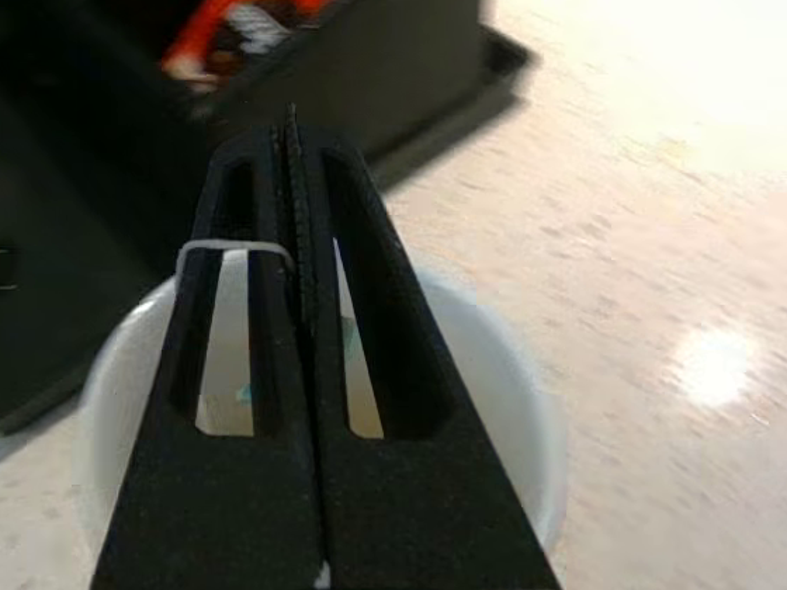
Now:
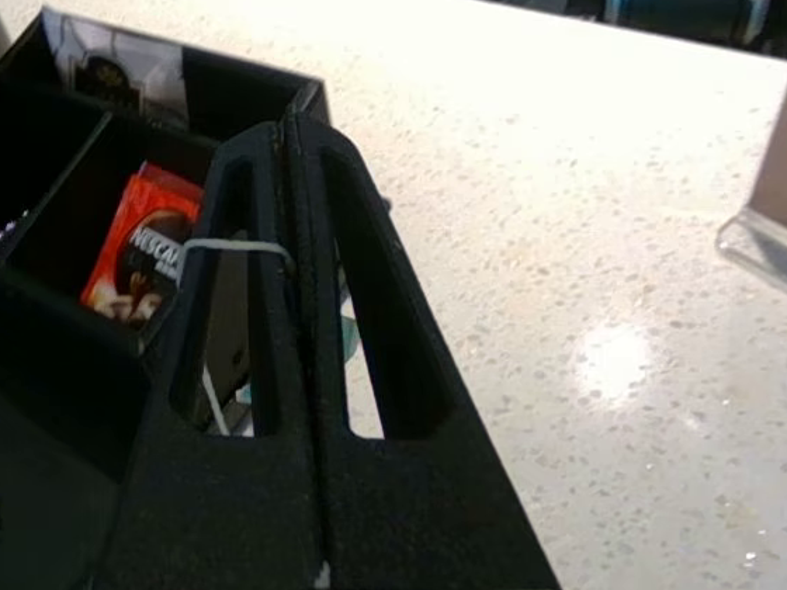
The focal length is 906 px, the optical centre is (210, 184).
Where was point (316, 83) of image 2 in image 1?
out of view
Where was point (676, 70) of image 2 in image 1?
out of view
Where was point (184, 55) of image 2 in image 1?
out of view
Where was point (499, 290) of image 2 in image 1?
[636, 185]
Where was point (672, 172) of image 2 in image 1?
out of view
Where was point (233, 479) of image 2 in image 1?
on the gripper
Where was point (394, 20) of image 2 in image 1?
out of view
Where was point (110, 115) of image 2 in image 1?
out of view
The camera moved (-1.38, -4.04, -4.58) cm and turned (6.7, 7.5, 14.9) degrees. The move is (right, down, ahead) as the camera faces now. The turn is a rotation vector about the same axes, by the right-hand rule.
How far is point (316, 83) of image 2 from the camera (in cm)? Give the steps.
Match in image 1: out of view, so can't triangulate
Depth by eye ≈ 33.7 cm
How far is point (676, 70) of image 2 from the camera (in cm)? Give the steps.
Match in image 1: out of view, so can't triangulate
Depth by eye ≈ 45.6 cm
